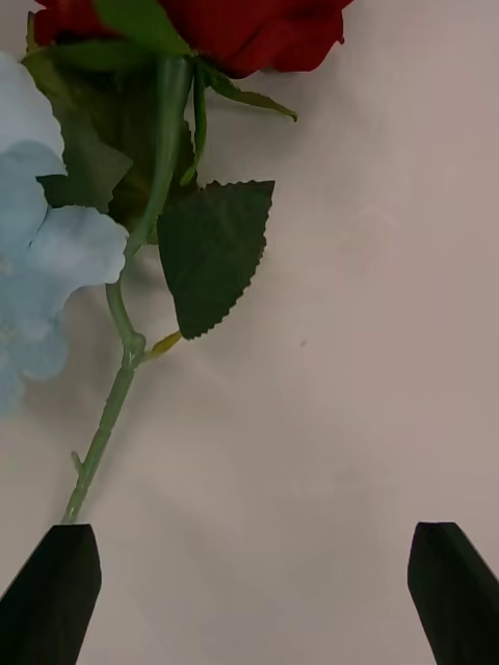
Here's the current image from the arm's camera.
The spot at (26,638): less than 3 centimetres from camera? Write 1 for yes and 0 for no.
0
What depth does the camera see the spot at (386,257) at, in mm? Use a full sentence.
Along the camera's viewing axis, the spot at (386,257) is 146 millimetres out.
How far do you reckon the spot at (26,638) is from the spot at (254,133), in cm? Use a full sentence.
The Euclidean distance from the spot at (26,638) to the spot at (254,133) measures 14.1 centimetres.
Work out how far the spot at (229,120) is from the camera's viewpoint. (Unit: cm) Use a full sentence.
Looking through the camera, the spot at (229,120) is about 13.2 centimetres away.
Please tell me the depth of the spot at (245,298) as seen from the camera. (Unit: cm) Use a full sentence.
The estimated depth of the spot at (245,298) from the camera is 15.1 centimetres.
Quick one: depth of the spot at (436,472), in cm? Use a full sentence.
Measured from the camera, the spot at (436,472) is 17.5 centimetres away.
